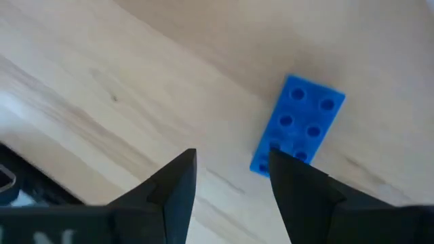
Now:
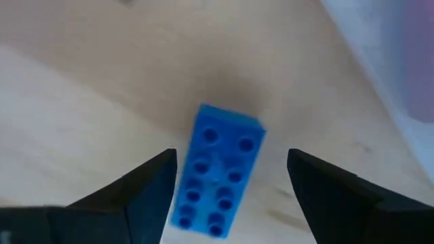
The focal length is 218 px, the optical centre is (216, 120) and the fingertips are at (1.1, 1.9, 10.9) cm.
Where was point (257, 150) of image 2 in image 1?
[337, 110]
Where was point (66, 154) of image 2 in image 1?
[168, 109]
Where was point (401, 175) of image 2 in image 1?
out of view
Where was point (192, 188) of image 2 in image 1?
[275, 137]
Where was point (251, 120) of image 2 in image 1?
[330, 89]
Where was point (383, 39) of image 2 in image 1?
out of view
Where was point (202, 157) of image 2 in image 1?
[287, 112]
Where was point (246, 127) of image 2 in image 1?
[328, 90]
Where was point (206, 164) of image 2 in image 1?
[290, 117]
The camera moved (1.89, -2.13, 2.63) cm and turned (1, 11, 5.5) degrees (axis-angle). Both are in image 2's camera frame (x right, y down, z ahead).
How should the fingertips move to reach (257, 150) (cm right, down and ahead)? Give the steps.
In image 1: (337, 110)
Lens distortion: small
With the camera's turn undone = (337, 110) rotated by (-1, -11, -5.5) degrees = (286, 106)
Disparity in y = 106 − 150 = -44 px
Pixels from centre = 106 − 120 = -14 px
Depth = (focal length × move down − pixels from centre × move ahead) / disparity = (218 × (-2.13) − (-14) × 2.63) / (-44) = (-464.34 − (-36.82)) / (-44) = -427.52 / (-44) = 9.7 cm
Right of the camera = (x − centre x) × depth / focal length = (257 − 216) × 9.7 / 218 = 1.8 cm
Down from the camera = (y − centre y) × depth / focal length = (150 − 120) × 9.7 / 218 = 1.3 cm
From the fingertips = (right, down, depth) − fingertips = (1.8, 1.3, 9.7) − (1.1, 1.9, 10.9) = (0.7, -0.6, -1.2) cm
Between the fingers? yes
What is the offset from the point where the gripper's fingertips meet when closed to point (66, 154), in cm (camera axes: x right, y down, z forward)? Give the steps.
In image 1: (168, 109)
Lens distortion: small
With the camera's turn undone = (168, 109) rotated by (-1, -11, -5.5) degrees = (121, 119)
Disparity in x = 121 − 66 = 55 px
Pixels from centre = 121 − 216 = -95 px
Depth = (focal length × move right − pixels from centre × move ahead) / disparity = (218 × 1.89 − (-95) × 2.63) / 55 = (412.02 − (-249.85)) / 55 = 661.87 / 55 = 12.0 cm
Right of the camera = (x − centre x) × depth / focal length = (66 − 216) × 12.0 / 218 = -8.3 cm
Down from the camera = (y − centre y) × depth / focal length = (154 − 120) × 12.0 / 218 = 1.9 cm
From the fingertips = (right, down, depth) − fingertips = (-8.3, 1.9, 12.0) − (1.1, 1.9, 10.9) = (-9.4, 0.0, 1.1) cm
Between the fingers? no
